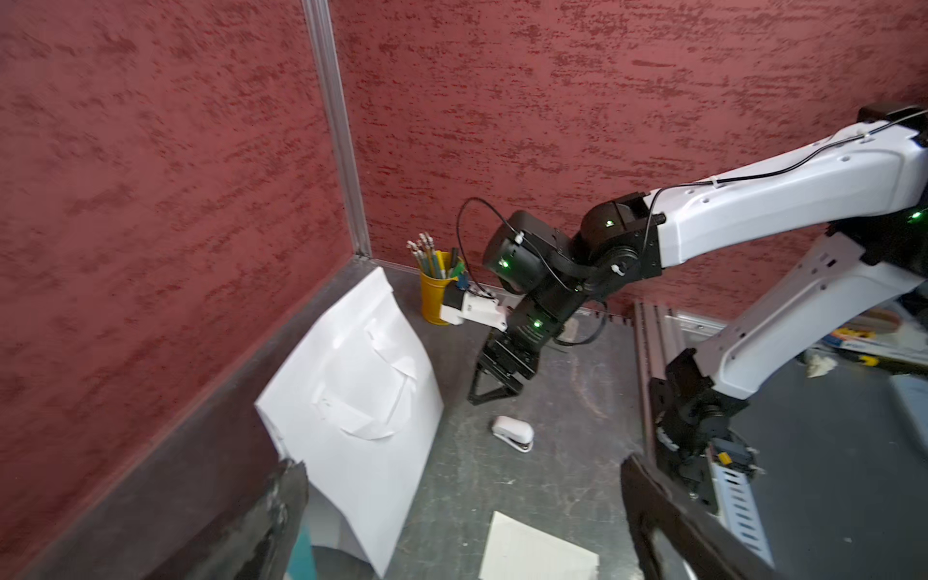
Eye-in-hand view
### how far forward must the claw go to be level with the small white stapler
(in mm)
Approximately 288 mm.

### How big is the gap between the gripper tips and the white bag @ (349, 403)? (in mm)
Approximately 302 mm.

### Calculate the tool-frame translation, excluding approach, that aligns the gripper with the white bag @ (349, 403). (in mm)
Left by 123 mm / down by 183 mm.

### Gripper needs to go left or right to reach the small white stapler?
Right.

